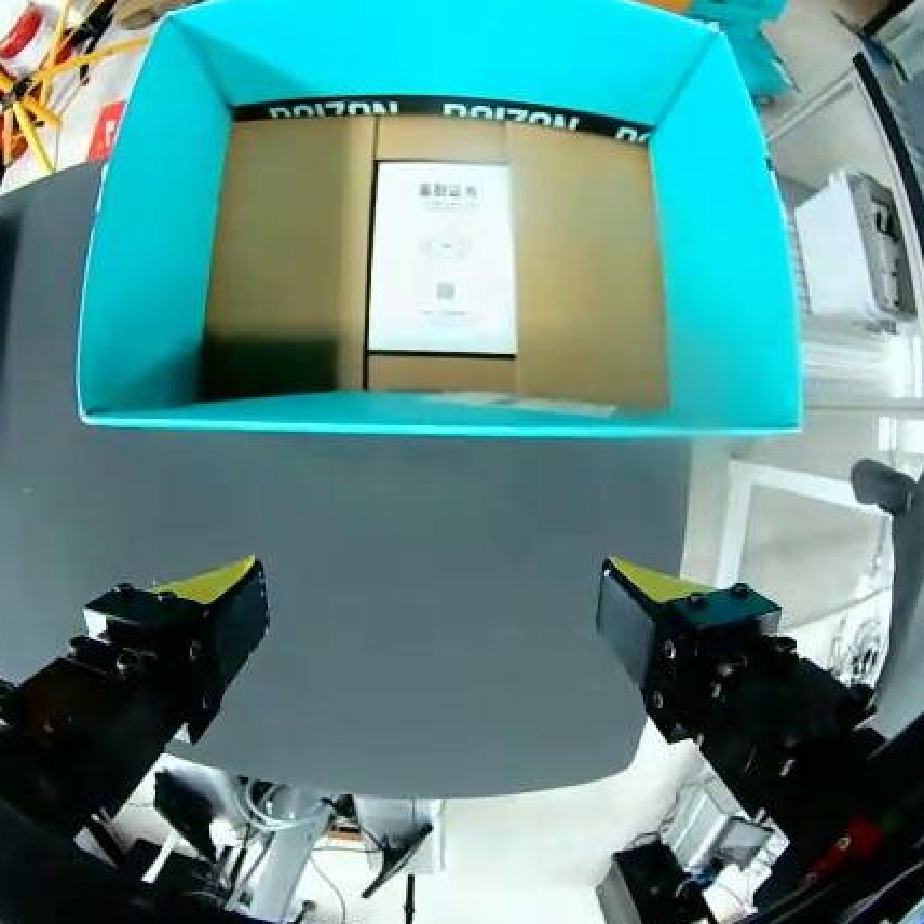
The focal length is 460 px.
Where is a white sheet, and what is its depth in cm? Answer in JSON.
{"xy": [439, 255], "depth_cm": 34.7}
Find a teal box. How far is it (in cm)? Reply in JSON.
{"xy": [435, 48], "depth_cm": 25.6}
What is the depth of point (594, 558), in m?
0.355
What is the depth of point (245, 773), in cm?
35.1
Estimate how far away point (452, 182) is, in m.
0.344
